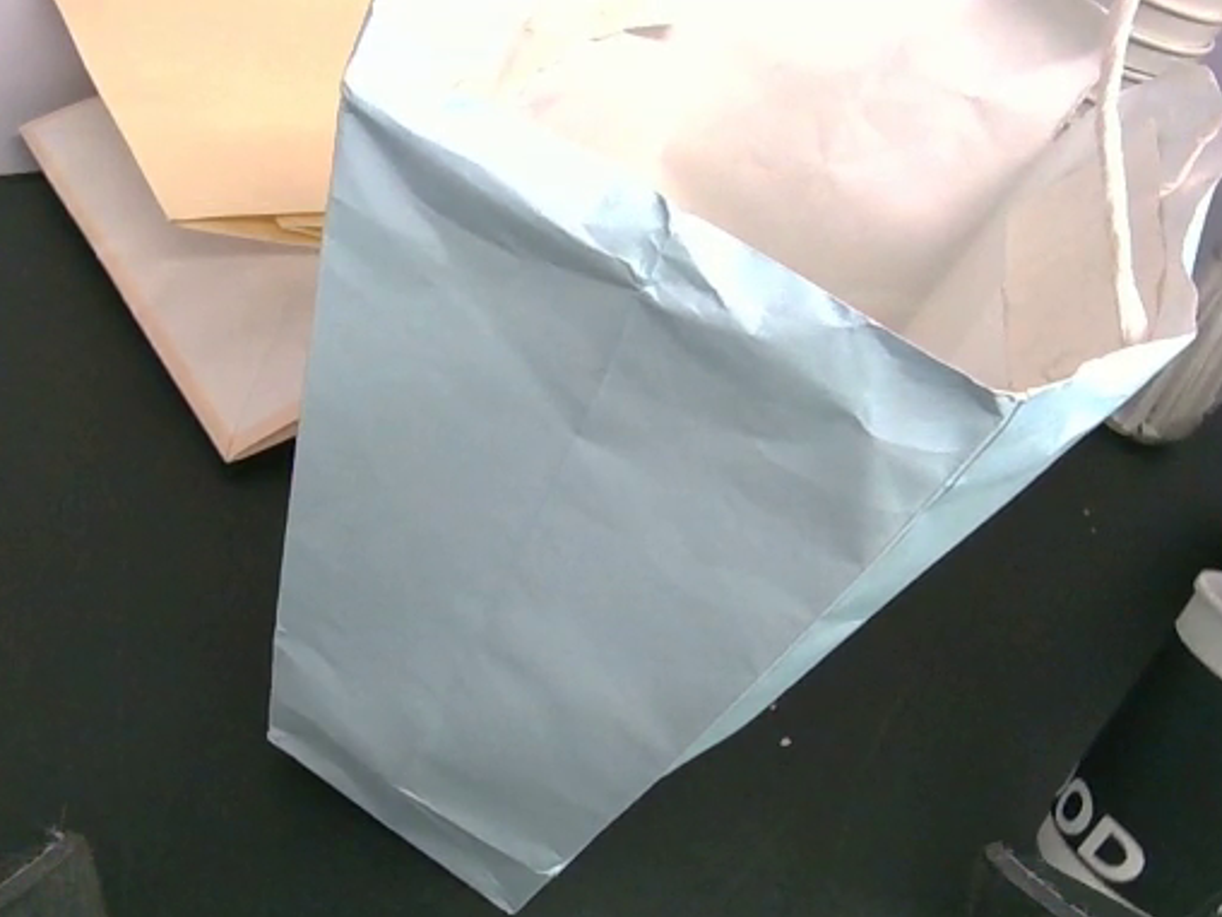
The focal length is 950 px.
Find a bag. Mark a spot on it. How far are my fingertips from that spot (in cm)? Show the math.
Where the fingertips would meet: pixel (536, 904), depth ≈ 9.6 cm
Bag: pixel (626, 456), depth ≈ 16.9 cm
Ahead = object depth - fingertip depth = 16.9 - 9.6 = 7.3 cm
Right of the fingertips ≈ 1.7 cm
Down from the fingertips ≈ -5.5 cm
Distance = √(ahead² + right² + down²) = √(7.3² + 1.7² + (-5.5)²) = 9.3 cm
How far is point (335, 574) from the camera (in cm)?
24.3
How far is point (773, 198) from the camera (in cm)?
33.0
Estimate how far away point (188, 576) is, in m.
0.395
